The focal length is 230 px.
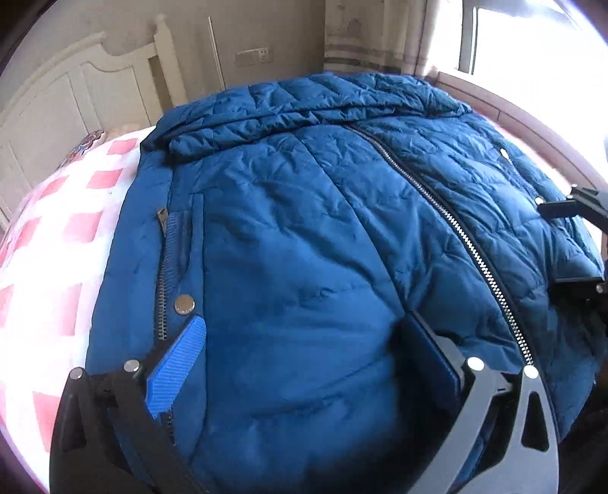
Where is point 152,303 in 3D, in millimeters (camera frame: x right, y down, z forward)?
(-85, 30, 110)

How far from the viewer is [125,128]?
664 mm

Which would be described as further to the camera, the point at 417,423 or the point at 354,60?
the point at 354,60

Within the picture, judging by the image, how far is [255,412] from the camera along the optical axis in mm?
78

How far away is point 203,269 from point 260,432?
0.280 feet

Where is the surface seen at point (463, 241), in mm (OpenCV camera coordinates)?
(92, -6, 113)

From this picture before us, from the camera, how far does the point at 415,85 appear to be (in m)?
0.240

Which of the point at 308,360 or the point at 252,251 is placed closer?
the point at 308,360

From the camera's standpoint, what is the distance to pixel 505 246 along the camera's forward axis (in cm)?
10.1

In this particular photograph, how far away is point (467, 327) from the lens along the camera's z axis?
0.293 ft

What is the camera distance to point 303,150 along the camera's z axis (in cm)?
17.3

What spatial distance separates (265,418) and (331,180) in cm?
13.8

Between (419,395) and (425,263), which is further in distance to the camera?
(425,263)

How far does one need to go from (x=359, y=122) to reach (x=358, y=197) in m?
0.134

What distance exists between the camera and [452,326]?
0.304 feet

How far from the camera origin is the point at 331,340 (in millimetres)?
94

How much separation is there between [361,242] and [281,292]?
0.157ft

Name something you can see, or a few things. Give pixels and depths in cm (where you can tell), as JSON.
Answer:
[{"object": "pocket snap", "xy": [184, 304], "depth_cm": 10.4}, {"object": "headboard", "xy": [57, 110]}, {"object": "blue padded jacket", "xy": [304, 247], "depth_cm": 11.6}]
